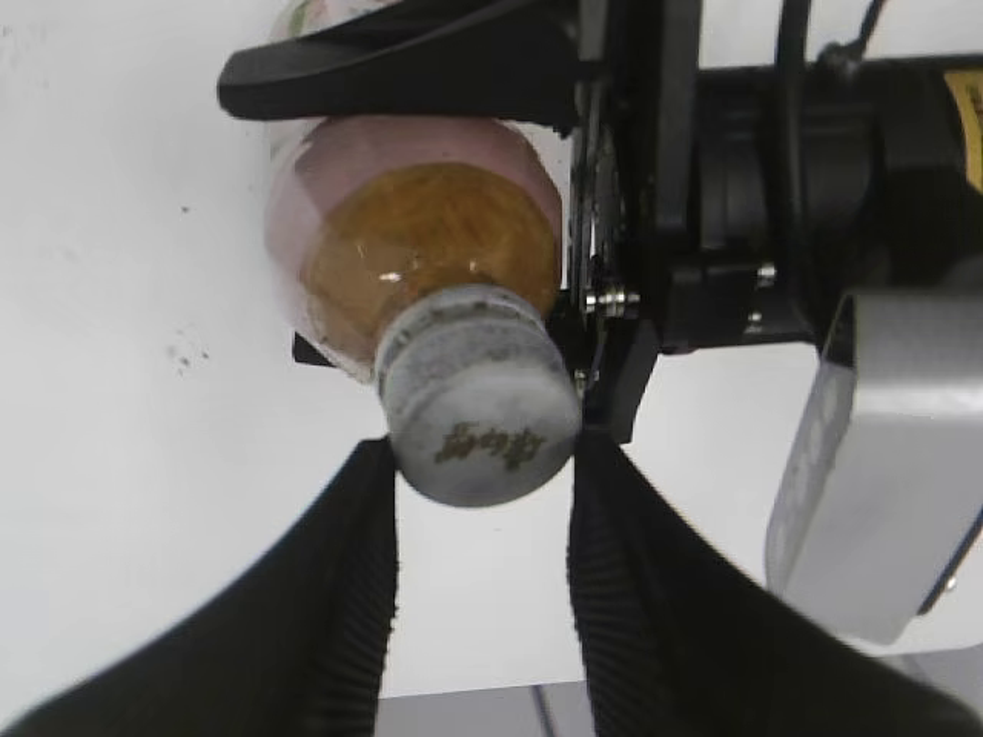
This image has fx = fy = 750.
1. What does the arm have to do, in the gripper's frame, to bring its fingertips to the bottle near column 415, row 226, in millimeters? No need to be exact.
12 left, then 36 up, then 33 forward
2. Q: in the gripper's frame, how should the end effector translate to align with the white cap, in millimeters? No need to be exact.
2 left, then 22 up
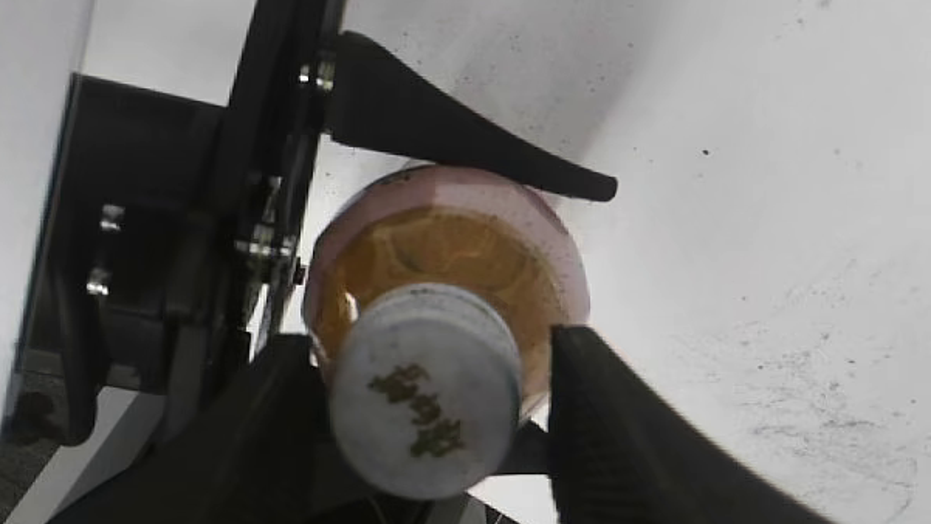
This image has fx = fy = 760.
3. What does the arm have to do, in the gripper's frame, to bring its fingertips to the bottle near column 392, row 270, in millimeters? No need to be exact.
7 left, then 9 up, then 24 forward
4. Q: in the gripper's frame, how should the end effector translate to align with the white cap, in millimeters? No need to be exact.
1 left, then 13 up
